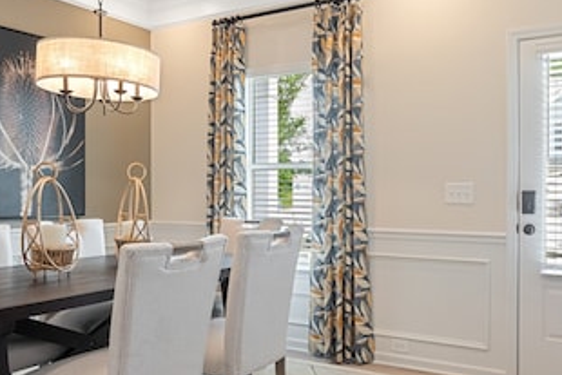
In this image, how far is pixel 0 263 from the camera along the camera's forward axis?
3.20 m

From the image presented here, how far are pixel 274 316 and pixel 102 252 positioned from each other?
57.7 inches

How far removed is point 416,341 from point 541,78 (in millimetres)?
1867

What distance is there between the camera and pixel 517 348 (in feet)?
11.2

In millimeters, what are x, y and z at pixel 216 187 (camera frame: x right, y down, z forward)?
(-501, 2, 4587)

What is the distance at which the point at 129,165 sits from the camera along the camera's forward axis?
4939mm

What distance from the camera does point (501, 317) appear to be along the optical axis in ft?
11.4

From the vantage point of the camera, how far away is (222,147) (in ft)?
15.0

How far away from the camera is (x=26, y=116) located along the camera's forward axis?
419 centimetres

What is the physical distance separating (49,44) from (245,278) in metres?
1.48

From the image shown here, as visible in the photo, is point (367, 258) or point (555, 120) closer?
point (555, 120)

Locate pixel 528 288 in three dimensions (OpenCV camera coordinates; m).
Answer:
(1.52, 0.62, 3.38)

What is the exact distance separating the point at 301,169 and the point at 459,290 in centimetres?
151

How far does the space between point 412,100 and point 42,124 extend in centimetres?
267

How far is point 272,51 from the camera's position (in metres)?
4.47

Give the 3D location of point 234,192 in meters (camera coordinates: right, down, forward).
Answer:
(-0.35, 0.04, 4.53)

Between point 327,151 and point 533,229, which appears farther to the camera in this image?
point 327,151

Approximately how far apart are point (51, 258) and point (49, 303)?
59cm

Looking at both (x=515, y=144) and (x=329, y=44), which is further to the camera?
(x=329, y=44)

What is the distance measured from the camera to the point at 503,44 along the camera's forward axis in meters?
3.48

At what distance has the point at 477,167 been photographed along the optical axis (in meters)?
3.54
